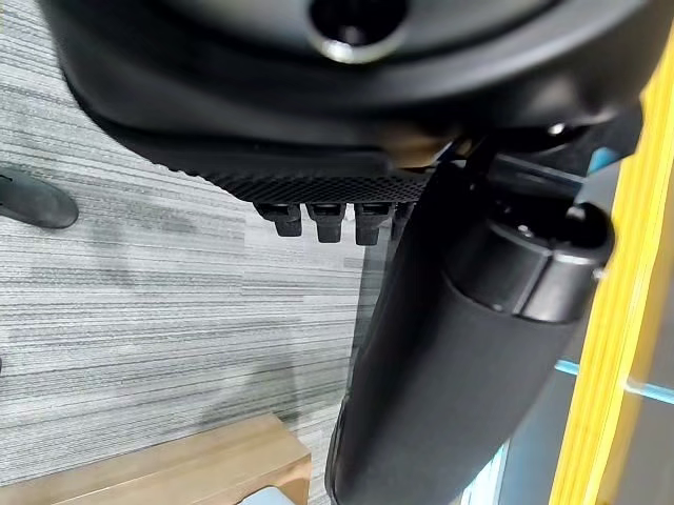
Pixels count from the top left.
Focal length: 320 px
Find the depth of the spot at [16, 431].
~19.1 inches

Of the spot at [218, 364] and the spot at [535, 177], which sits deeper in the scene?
the spot at [218, 364]

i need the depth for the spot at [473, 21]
~1.6 inches

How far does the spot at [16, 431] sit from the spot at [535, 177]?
~29.7 inches

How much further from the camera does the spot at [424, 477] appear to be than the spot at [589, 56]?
~1.6 inches

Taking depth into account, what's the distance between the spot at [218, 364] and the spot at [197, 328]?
~3.9 inches

